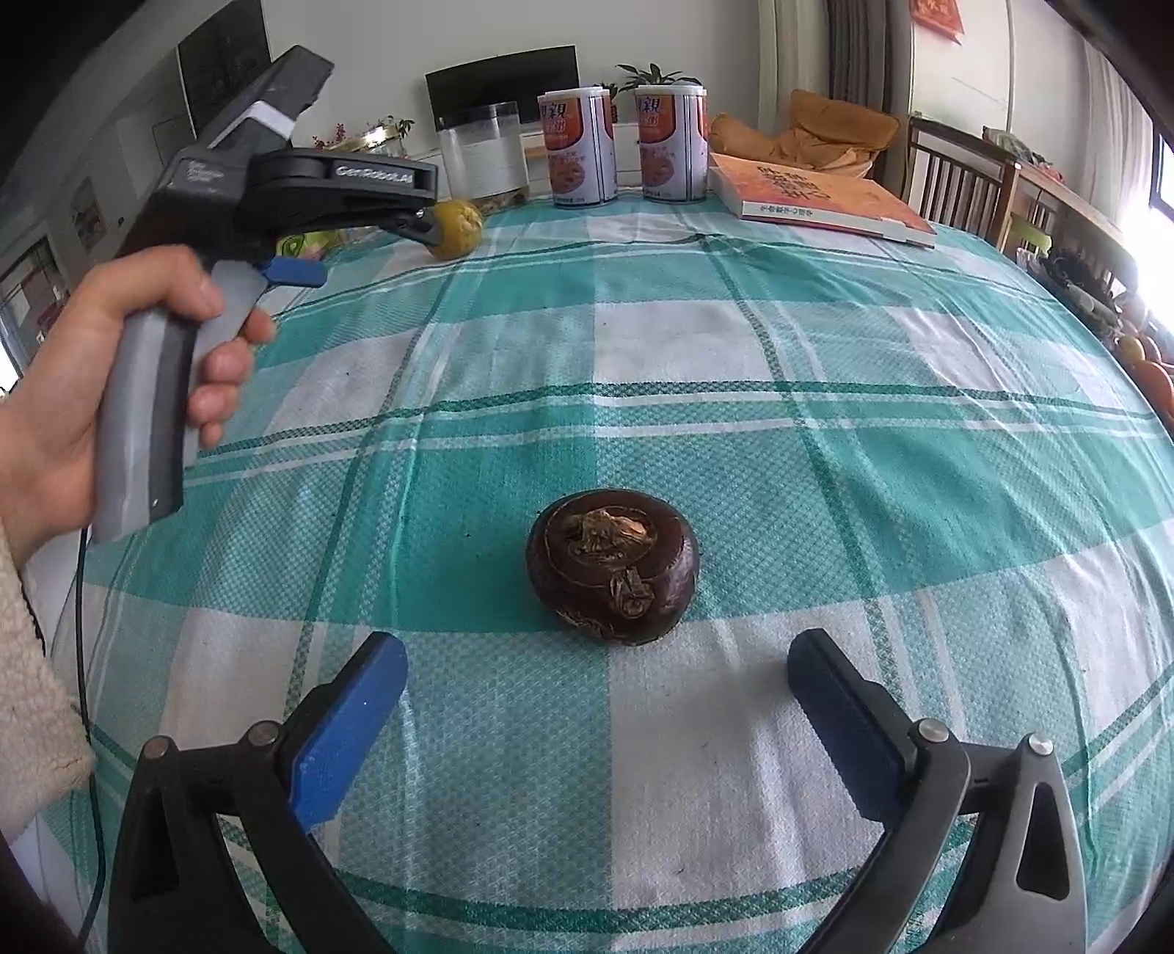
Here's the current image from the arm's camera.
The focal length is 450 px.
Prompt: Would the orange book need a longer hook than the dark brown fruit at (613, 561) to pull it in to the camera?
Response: yes

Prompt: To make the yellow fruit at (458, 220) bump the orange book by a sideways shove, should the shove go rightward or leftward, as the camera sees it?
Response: rightward

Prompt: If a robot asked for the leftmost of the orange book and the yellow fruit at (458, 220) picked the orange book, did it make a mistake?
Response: yes

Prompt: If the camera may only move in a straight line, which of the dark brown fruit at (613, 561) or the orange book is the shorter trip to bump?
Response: the dark brown fruit

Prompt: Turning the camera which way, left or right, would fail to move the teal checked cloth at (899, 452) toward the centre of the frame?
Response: left

